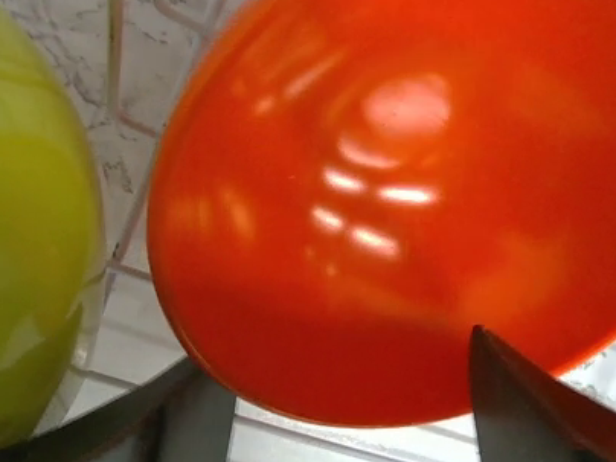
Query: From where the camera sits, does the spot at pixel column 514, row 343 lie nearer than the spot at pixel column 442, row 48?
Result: no
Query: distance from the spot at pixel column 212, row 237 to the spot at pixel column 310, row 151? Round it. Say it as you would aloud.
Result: three centimetres
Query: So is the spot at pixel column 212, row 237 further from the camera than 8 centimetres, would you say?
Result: yes
